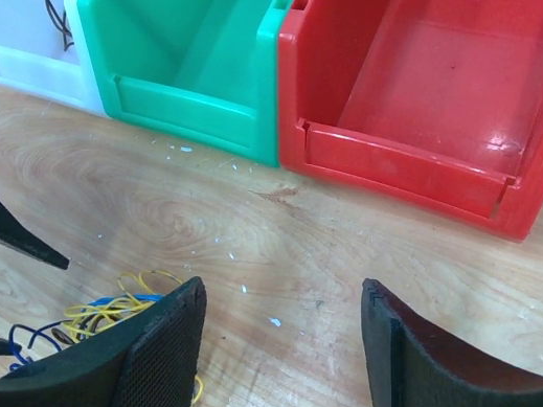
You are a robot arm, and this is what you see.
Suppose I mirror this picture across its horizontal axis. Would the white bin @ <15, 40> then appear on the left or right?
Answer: left
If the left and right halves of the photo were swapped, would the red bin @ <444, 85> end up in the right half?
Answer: no
